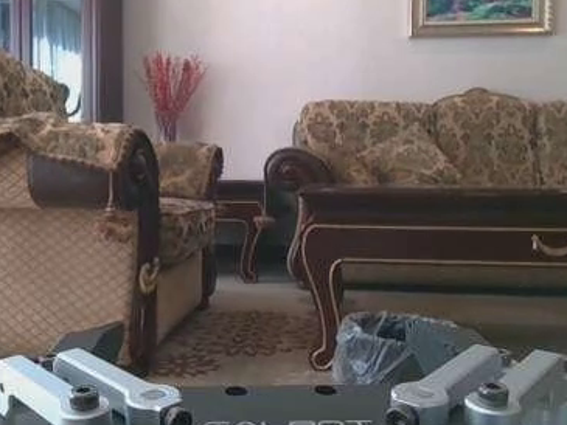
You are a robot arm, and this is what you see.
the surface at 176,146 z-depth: 2.38 metres
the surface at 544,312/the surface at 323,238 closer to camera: the surface at 323,238
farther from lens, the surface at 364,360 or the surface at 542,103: the surface at 542,103
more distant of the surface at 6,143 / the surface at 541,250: the surface at 541,250
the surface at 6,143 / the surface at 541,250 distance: 1.38 metres
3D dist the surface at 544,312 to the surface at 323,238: 1.23 metres
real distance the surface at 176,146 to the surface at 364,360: 1.50 metres
